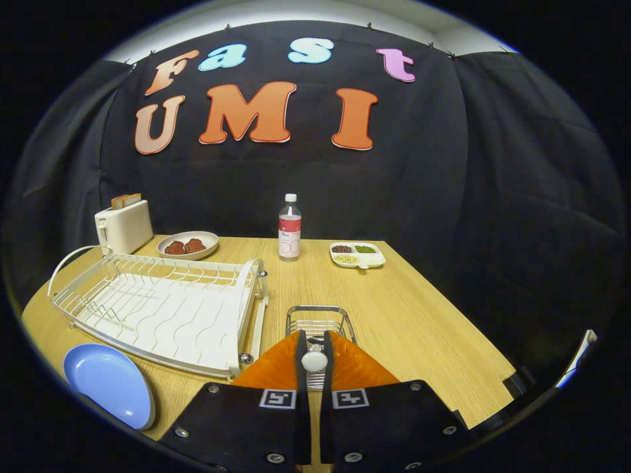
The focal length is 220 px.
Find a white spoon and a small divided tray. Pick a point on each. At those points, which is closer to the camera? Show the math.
White spoon: pixel (315, 360), depth ~ 9.9 cm
Small divided tray: pixel (357, 254), depth ~ 57.2 cm
Compare the depths: 9.9 < 57.2
Closer to the camera: white spoon
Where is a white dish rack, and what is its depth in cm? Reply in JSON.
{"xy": [162, 309], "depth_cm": 28.8}
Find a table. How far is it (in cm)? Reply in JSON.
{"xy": [412, 315], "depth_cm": 34.9}
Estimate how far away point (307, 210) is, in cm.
74.4
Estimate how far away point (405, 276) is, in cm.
51.2
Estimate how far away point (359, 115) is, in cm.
61.3
